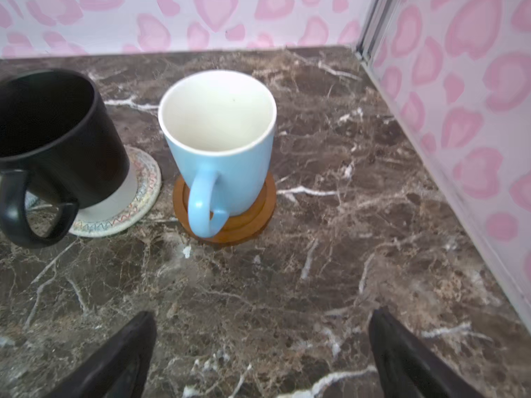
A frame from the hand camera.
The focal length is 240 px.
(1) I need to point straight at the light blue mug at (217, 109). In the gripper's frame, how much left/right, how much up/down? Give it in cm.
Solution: Left by 3.5 cm, up by 5.2 cm
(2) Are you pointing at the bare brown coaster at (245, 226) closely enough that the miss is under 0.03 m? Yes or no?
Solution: No
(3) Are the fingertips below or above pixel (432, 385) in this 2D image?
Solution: Above
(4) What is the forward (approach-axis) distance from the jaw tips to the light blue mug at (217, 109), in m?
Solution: 0.153 m
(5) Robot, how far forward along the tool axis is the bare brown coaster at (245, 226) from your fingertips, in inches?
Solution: 5.1 in
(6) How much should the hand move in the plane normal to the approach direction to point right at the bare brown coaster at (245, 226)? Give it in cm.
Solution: Left by 1.2 cm, down by 4.8 cm
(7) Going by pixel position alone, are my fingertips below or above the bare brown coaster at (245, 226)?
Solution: Below
